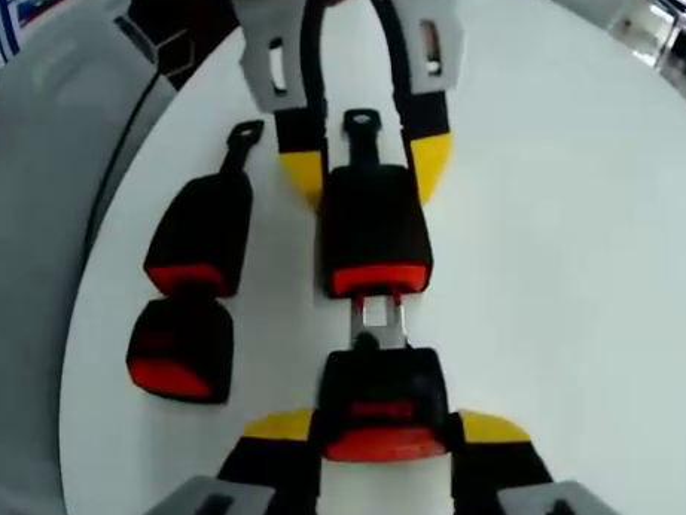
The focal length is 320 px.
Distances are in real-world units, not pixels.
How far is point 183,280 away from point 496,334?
0.162 m

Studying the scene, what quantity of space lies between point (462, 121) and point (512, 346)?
18.7 centimetres

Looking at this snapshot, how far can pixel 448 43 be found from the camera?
0.352 feet

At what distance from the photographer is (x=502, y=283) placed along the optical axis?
0.156 metres

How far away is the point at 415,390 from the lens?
0.352 ft

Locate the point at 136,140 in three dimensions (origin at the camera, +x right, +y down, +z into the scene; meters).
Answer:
(-0.224, -0.127, 0.267)

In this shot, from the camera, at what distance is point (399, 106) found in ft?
0.429

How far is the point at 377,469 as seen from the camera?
0.115m

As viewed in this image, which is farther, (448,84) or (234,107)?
(234,107)

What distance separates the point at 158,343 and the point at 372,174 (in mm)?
137

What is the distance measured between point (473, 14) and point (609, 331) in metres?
0.639

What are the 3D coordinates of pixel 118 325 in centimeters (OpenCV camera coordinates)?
(-14.4, 4.0, 15.9)

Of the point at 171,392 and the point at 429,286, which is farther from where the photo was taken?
the point at 429,286

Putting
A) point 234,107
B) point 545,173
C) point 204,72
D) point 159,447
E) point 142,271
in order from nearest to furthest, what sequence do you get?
point 159,447 < point 142,271 < point 545,173 < point 234,107 < point 204,72

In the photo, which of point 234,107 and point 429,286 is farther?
point 234,107

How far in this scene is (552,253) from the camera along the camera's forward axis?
6.43 inches

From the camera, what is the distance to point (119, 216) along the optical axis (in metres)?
0.207

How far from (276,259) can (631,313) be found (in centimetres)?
22.8

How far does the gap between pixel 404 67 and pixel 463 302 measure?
0.118 metres

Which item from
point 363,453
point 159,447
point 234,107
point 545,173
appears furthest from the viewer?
point 234,107

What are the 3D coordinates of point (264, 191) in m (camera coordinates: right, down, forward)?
(-0.053, -0.044, 0.202)

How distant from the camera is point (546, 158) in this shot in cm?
20.8

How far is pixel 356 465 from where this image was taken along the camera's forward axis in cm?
11.6
